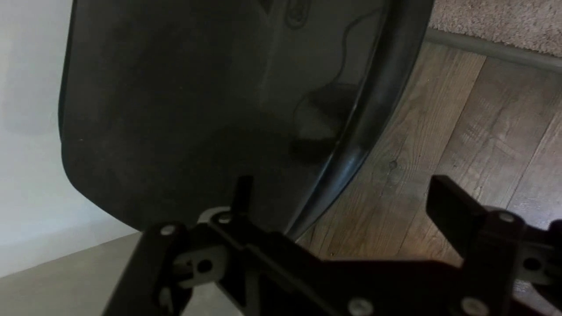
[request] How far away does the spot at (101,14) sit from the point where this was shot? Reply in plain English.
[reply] The estimated depth of the spot at (101,14) from the camera is 27 cm.
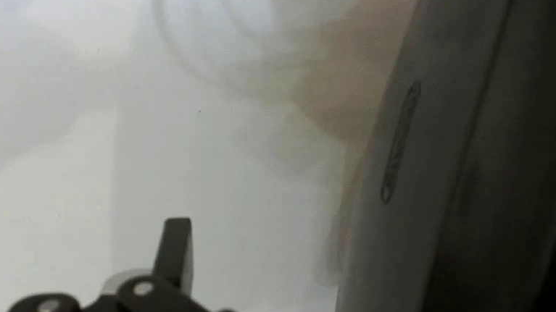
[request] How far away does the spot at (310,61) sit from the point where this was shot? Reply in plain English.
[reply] The estimated depth of the spot at (310,61) from the camera is 47 cm.
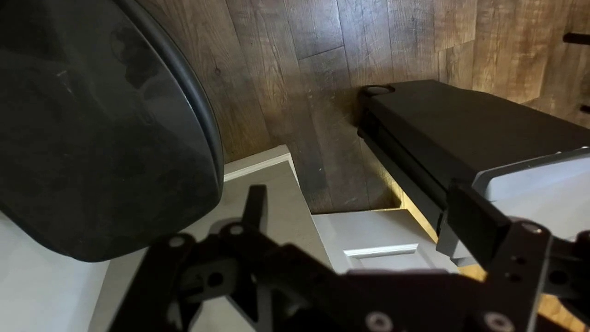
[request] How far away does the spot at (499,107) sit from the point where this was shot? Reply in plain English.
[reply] The estimated depth of the spot at (499,107) from the camera is 92 cm.
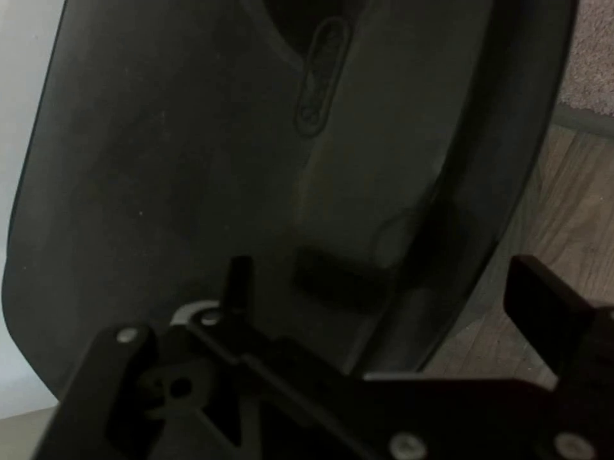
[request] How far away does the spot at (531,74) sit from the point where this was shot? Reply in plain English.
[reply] The estimated depth of the spot at (531,74) from the camera is 14 cm.
